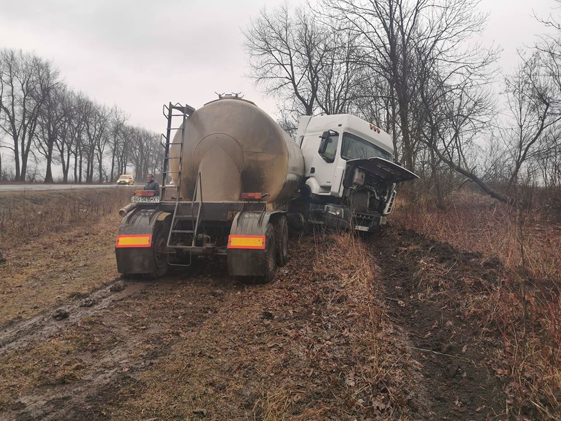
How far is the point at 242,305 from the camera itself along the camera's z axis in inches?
195

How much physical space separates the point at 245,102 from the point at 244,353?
4914 mm

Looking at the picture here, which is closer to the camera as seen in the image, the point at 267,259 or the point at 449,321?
the point at 449,321

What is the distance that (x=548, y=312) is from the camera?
3.59 metres

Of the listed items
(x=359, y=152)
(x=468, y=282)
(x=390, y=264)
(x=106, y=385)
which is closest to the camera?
(x=106, y=385)

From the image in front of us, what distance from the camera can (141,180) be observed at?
193 ft

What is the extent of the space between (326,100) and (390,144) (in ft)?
53.8

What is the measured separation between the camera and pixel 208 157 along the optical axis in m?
6.61

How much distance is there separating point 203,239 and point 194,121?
2290 millimetres

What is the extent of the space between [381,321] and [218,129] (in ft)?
14.4

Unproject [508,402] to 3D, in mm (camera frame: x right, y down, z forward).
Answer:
(1774, 1492, 2766)

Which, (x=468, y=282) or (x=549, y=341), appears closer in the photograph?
(x=549, y=341)

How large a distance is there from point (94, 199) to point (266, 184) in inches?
652

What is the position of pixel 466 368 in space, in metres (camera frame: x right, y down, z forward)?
(1.72, 1.47, 3.30)

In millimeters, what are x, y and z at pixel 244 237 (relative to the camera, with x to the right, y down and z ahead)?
(-573, 424, 5668)

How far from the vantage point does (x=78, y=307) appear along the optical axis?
16.4ft

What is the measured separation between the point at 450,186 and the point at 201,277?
35.6ft

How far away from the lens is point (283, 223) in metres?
7.21

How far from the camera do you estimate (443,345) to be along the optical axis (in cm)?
366

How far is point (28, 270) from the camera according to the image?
7.13 meters

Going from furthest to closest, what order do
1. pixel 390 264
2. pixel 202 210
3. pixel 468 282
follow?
pixel 390 264 → pixel 202 210 → pixel 468 282

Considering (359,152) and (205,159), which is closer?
(205,159)

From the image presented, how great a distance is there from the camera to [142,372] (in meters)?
3.22
